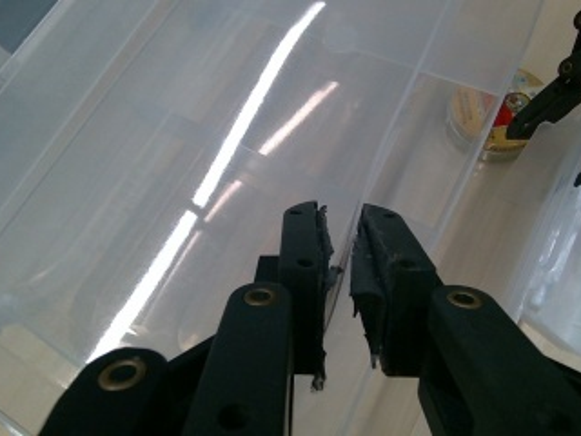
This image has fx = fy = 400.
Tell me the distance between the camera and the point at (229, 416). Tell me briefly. Depth: 5.1 cm.
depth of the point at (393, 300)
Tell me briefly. Somewhere near 7.8 cm.
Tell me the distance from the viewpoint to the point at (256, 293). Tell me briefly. Maybe 7.6 cm.
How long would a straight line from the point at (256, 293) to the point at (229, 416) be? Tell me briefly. About 2.8 cm, straight-line.
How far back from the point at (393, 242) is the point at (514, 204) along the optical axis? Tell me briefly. Around 18.9 cm, I think.
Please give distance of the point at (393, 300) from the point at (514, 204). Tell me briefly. Estimated: 24.6 cm.
